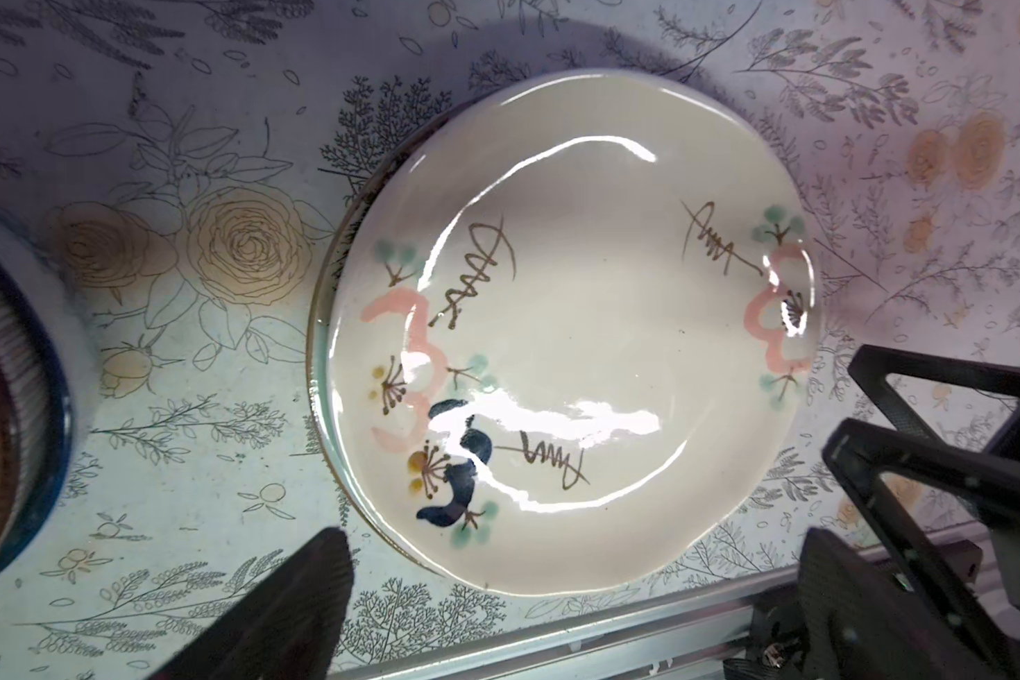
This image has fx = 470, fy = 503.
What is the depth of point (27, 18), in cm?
13.2
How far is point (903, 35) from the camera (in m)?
0.229
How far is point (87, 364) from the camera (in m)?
0.116
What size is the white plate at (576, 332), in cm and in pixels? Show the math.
Real span ≈ 19.2 cm
Opposite edges: (516, 594), (628, 73)
Apparent span = √((628 - 516)² + (594 - 73)²) = 533 px
